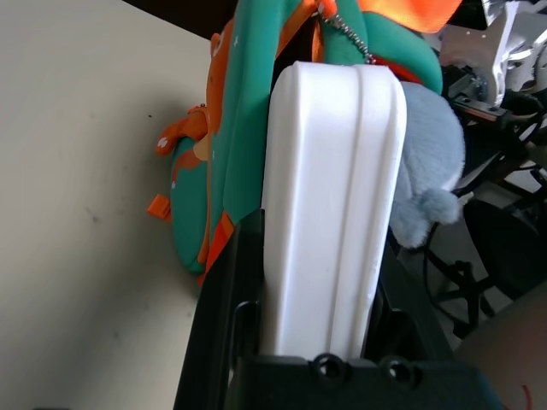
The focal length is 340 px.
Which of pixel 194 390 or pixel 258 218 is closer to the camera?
pixel 194 390

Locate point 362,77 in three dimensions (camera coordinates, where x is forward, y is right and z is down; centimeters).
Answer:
(7.7, 2.0, -3.0)

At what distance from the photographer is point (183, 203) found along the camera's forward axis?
0.924ft

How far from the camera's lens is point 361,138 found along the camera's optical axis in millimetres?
75

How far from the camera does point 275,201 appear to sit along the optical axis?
0.082 meters

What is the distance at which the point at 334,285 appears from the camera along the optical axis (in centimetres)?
8.4

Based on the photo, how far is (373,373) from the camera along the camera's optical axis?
60 millimetres

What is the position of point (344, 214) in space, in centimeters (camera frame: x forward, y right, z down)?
(8.0, 1.7, 0.2)

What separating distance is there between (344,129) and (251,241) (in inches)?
1.69

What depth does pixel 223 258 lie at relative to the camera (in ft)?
0.310

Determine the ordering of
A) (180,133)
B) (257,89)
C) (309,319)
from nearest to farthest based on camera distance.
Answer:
(309,319)
(257,89)
(180,133)

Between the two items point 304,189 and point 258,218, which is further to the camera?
point 258,218

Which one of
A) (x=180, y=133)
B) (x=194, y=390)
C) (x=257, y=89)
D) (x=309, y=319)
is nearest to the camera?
(x=194, y=390)

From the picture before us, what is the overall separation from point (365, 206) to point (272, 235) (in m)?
0.024

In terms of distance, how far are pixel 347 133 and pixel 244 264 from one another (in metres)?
0.043

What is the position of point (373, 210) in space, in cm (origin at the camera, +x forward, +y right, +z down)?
(7.9, 2.3, 0.1)

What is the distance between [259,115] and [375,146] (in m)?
0.064

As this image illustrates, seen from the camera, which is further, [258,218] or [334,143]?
[258,218]

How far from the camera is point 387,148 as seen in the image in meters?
0.076

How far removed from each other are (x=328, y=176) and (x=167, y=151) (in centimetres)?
29.0

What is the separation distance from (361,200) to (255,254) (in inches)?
1.33

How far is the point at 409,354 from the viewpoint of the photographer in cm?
7.8

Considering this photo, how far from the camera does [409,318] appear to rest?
8.1 cm
